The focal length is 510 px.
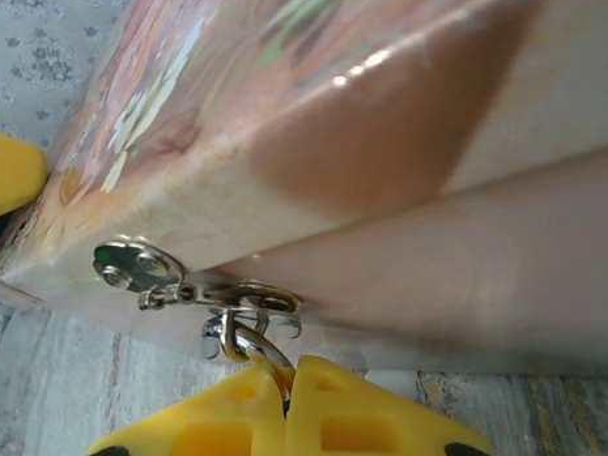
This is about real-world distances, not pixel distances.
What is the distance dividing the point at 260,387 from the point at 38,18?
622 millimetres

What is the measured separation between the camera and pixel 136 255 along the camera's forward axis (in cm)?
8.0

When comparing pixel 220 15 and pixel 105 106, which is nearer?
pixel 220 15

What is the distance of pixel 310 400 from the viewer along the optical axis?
7.7cm

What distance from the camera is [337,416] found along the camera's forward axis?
7.4cm

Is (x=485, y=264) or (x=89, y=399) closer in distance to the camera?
(x=485, y=264)

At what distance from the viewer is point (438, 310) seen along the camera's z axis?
8.3cm

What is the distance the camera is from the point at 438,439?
6.7 cm

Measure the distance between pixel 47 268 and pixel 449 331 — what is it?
0.080m

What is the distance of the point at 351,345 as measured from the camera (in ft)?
0.381

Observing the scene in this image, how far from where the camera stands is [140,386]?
240 mm

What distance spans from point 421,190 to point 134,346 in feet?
0.808

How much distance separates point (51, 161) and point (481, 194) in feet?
0.462

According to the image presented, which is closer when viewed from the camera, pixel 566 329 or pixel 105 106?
pixel 566 329

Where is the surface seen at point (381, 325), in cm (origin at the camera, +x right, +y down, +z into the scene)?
(1.4, 1.8, 9.7)

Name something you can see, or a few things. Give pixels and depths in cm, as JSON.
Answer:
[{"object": "padlock", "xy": [249, 344], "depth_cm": 9.5}]

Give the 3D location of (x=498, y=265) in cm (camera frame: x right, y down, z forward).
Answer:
(2.4, 0.5, 6.4)

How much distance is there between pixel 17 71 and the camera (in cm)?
56.6
